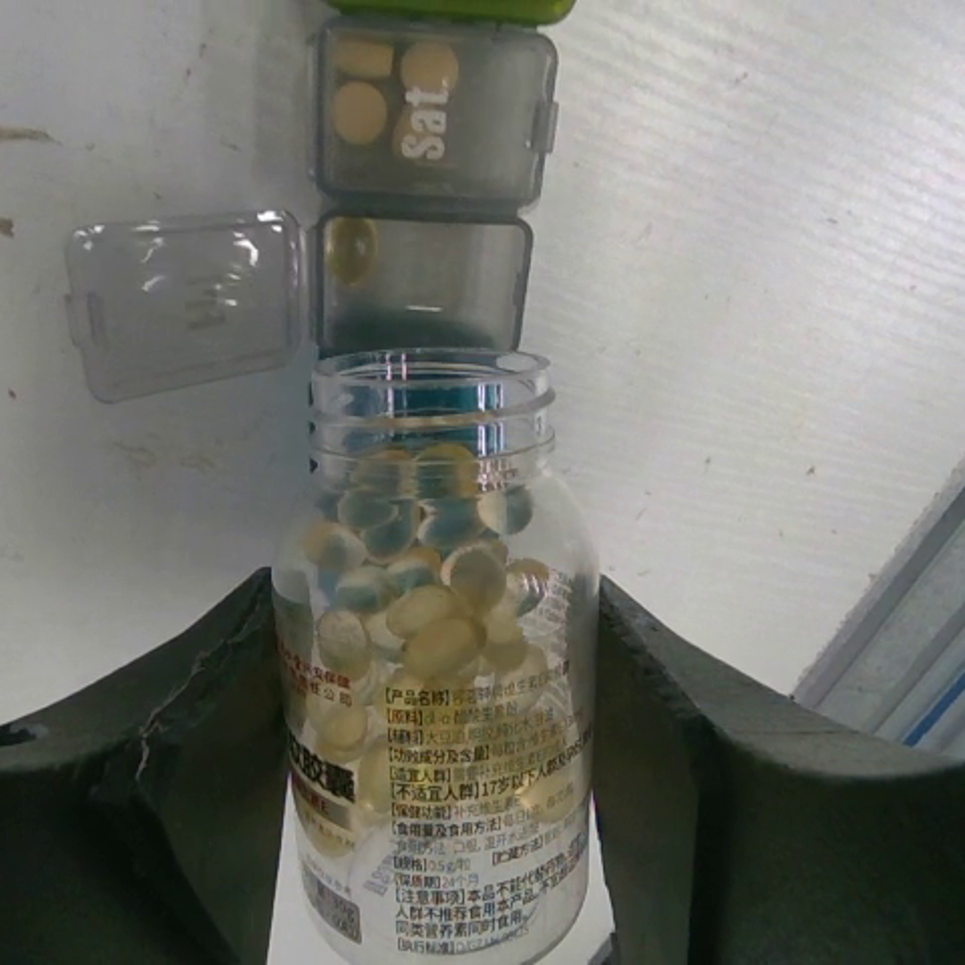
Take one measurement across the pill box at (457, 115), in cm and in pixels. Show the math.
Real size ≈ 3.9 cm
Opposite edges: (316, 115), (555, 115)
Apparent size = 555 − 316 = 239 px
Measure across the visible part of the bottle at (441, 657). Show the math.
Real size ≈ 4.6 cm
Opposite edges: (280, 657), (594, 657)
Apparent size = 594 − 280 = 314 px
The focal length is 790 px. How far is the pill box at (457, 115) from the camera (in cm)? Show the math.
Distance from the camera = focal length × real size ÷ apparent size = 790 × 3.9 ÷ 239 = 12.9 cm
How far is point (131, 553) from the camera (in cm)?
19.0
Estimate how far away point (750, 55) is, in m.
0.147
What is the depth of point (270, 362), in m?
0.140
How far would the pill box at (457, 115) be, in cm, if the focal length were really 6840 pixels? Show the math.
Distance from the camera = focal length × real size ÷ apparent size = 6840 × 3.9 ÷ 239 = 111.6 cm
